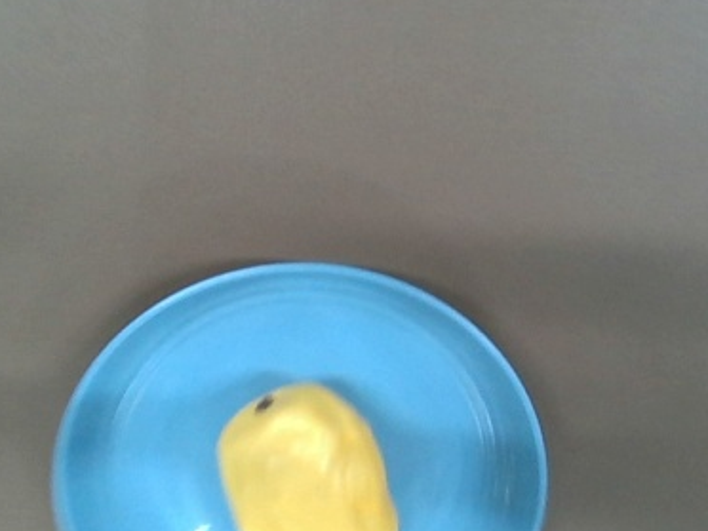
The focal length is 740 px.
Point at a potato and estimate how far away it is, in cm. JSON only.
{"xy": [305, 484], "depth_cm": 26.2}
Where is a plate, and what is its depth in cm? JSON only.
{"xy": [134, 440], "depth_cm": 29.9}
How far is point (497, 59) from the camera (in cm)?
26.6
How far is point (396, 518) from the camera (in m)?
0.30
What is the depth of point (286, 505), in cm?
26.4
